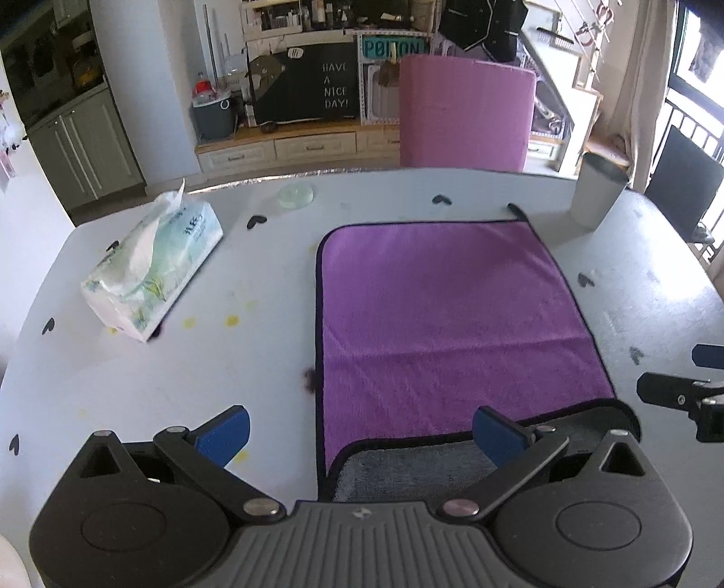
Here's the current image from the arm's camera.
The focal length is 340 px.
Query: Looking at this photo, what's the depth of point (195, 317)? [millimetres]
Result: approx. 331 mm
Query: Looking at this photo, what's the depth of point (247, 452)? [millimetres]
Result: approx. 253 mm
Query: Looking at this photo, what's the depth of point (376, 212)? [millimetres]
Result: approx. 421 mm
